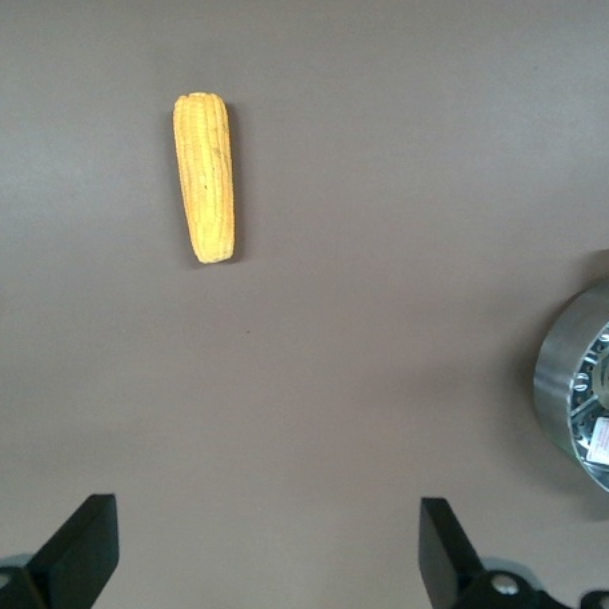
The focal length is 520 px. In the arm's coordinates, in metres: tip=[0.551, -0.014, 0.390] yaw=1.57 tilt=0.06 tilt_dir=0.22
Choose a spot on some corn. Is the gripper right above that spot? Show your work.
Corn: pixel (201, 127)
Spot straight below the gripper: (288, 313)
Gap right in the picture ≈ -0.074 m
Gap up in the picture ≈ 0.180 m
Picture right, in the arm's axes = (cos(yaw), sin(yaw)) = (cos(1.57), sin(1.57)) = (0.001, 1.000)
Picture up, in the arm's axes = (-sin(yaw), cos(yaw)) = (-1.000, 0.001)
Move = gap right · picture right + gap up · picture up = -0.074 · (0.001, 1.000) + 0.180 · (-1.000, 0.001) = (-0.180, -0.074) m
New position = tip + move = (0.551, -0.014) + (-0.180, -0.074) = (0.371, -0.088) m
Distance to move = √((-0.180)² + (-0.074)²) = 0.195 m
Lined up (within 0.02 m)? 0.195 ≥ 0.02, so no
